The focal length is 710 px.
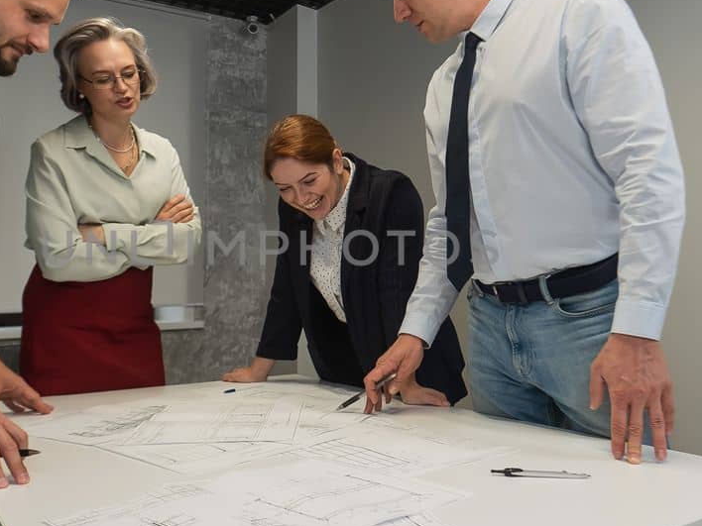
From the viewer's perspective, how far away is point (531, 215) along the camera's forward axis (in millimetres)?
1387

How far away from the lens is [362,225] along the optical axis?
205 centimetres

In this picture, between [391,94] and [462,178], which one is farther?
[391,94]

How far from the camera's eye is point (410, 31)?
4.01 meters

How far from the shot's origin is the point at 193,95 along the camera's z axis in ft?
15.3

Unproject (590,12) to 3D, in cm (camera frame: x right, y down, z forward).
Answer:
(43, -46, 134)

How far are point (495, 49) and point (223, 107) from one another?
3578 mm

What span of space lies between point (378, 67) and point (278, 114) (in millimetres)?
931

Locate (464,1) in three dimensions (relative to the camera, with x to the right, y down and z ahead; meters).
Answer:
(0.24, -0.56, 1.55)

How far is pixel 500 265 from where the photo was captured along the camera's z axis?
1.44 m

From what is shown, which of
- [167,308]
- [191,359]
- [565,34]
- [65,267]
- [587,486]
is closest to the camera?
[587,486]

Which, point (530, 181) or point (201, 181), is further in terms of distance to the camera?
point (201, 181)

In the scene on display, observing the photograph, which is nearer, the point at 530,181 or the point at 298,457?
the point at 298,457

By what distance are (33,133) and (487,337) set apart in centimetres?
335

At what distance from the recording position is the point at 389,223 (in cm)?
201

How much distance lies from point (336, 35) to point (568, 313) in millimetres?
3604

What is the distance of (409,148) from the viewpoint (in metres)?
3.93

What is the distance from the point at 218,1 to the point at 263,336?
10.6 ft

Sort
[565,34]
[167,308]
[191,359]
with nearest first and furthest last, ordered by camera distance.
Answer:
[565,34], [167,308], [191,359]

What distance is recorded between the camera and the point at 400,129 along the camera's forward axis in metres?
4.01

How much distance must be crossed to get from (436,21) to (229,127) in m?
3.39

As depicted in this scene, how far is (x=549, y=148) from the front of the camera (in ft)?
4.53

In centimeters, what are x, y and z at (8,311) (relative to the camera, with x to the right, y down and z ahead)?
(-187, 26, 369)
